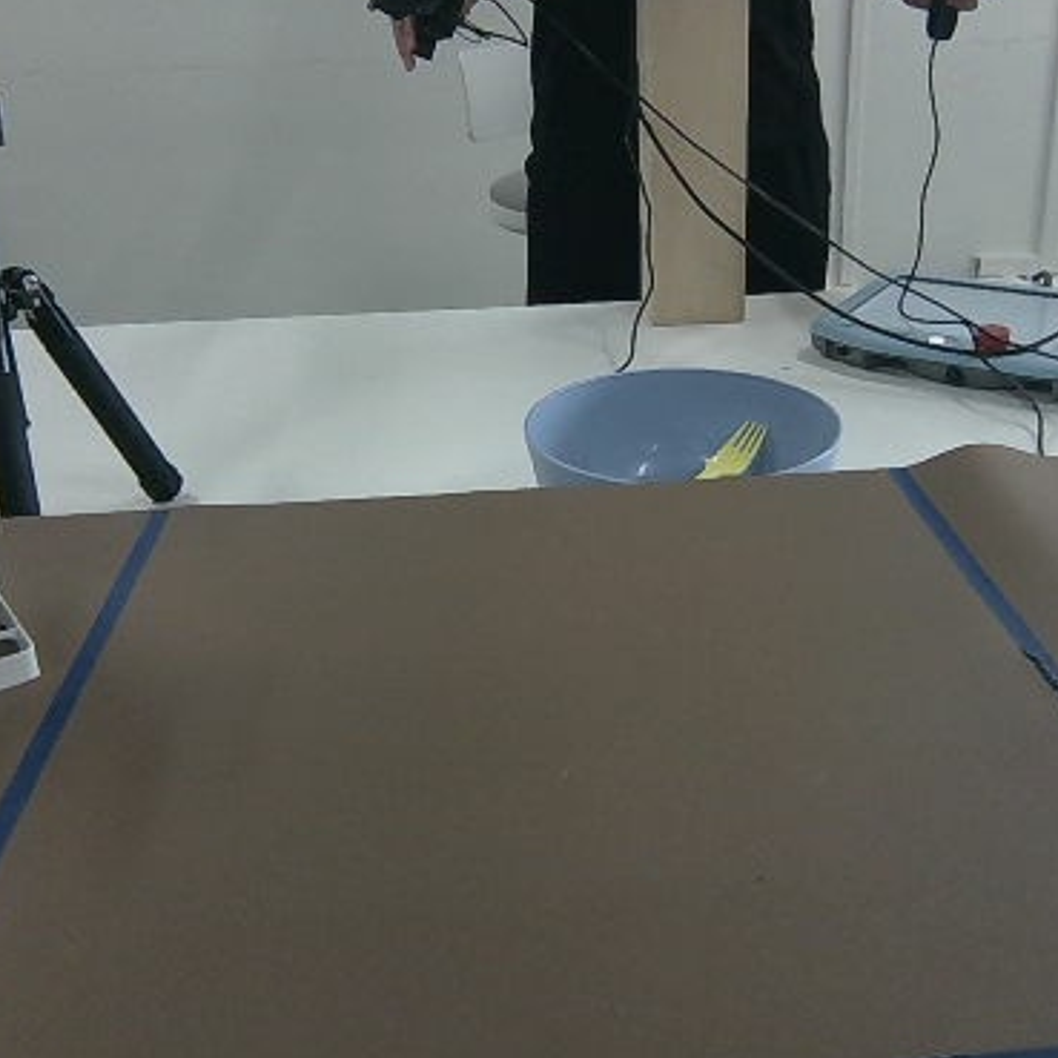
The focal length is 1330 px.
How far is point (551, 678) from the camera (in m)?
0.550
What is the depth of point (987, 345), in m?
1.129
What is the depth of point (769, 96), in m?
1.594
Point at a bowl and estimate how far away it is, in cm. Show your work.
Pixel: (617, 428)
Opposite edges: (525, 431), (838, 420)
Size in pixels = √((838 − 525)² + (431 − 420)²) = 313 px
Physical size ≈ 19.4 cm
Distance from the camera = focal length × physical size / size in pixels = 1330 × 19.4 / 313 = 82.4 cm
